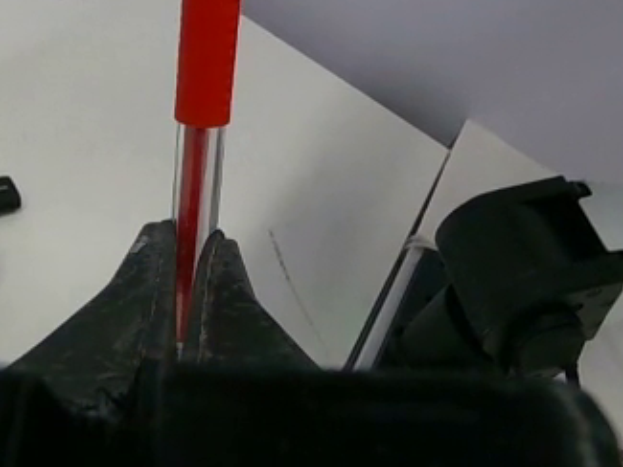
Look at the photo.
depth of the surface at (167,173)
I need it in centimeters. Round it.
50 centimeters
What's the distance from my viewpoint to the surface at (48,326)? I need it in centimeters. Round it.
39 centimeters
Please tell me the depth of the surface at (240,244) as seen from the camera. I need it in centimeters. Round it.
49 centimeters
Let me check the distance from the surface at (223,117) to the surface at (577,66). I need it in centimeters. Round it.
57 centimeters
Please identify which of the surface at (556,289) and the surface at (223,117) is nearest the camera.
The surface at (223,117)
